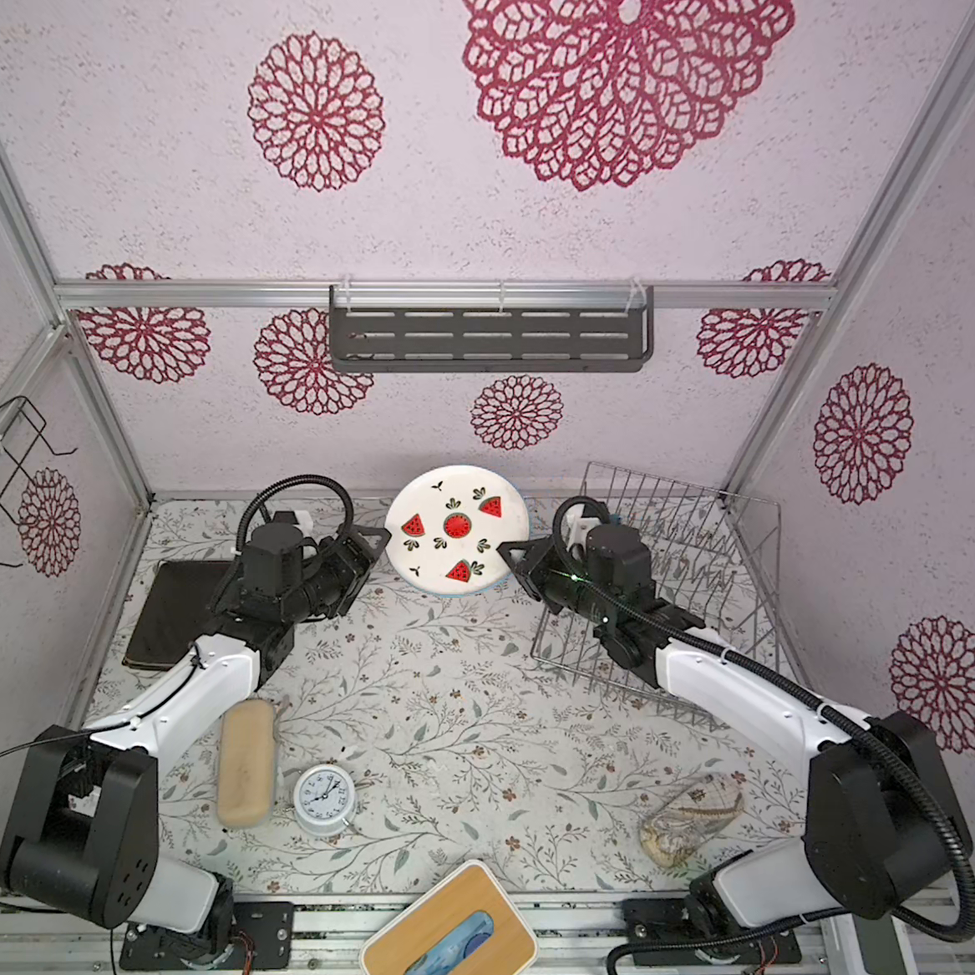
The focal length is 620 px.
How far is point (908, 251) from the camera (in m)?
0.85
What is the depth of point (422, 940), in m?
0.71
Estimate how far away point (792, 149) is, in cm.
81.5
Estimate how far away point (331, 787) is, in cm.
83.6
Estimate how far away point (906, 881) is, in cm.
44.1
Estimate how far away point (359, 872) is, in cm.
80.9
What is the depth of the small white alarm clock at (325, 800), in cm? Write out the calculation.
Opposite edges: (292, 800), (358, 800)
Real span ≈ 8.7 cm
Apparent span = 358 − 292 = 66 px
Distance from the camera = focal length × real span ÷ apparent span = 620 × 8.7 ÷ 66 = 81.7 cm
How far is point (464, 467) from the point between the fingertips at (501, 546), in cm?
12.8
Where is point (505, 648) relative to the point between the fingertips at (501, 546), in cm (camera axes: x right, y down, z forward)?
3.0, 16.6, 16.9
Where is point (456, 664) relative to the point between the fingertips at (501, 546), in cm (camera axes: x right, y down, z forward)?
-5.1, 18.8, 15.1
